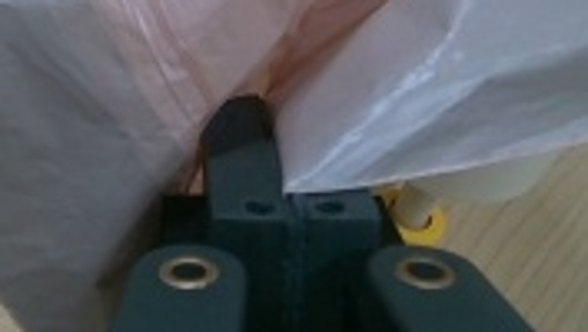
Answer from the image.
Question: What's the distance from my viewpoint to the spot at pixel [400, 94], in mm?
Answer: 95

Question: Give me the depth of the spot at pixel [446, 121]. (Unit: mm)
Answer: 96

Question: Depth to the spot at pixel [137, 220], please. (Unit: mm)
Answer: 98

Question: The spot at pixel [58, 61] is it farther from camera than the spot at pixel [247, 61]? Yes or no?
Answer: no

Question: How far from the spot at pixel [260, 247] is the spot at pixel [400, 94], in mm?
Answer: 28

Question: Is the spot at pixel [260, 247] at less than 200 mm from the camera? Yes or no?
Answer: yes

